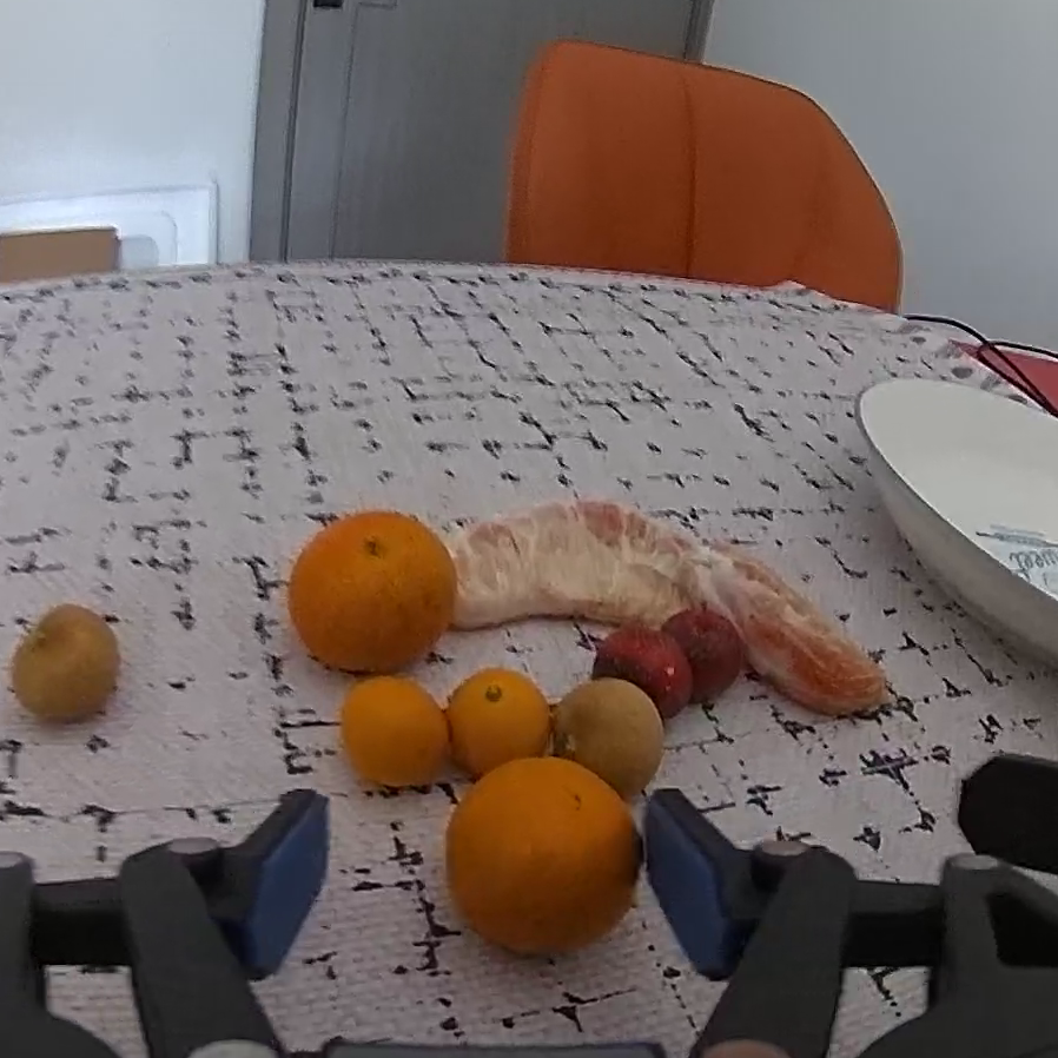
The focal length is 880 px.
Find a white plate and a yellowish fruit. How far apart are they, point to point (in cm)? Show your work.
White plate: at (1052, 534), depth ≈ 33.7 cm
Yellowish fruit: at (391, 720), depth ≈ 18.7 cm
Difference across the image ≈ 28.0 cm
Depth difference = 33.7 - 18.7 = 15.0 cm
Straight-line distance = √(difference across the image² + depth difference²) = √(28.0² + 15.0²) = 31.8 cm
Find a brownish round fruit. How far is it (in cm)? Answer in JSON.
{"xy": [64, 672], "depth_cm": 18.2}
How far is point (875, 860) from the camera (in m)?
0.19
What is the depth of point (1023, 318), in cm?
96.0
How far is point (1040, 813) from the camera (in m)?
0.13
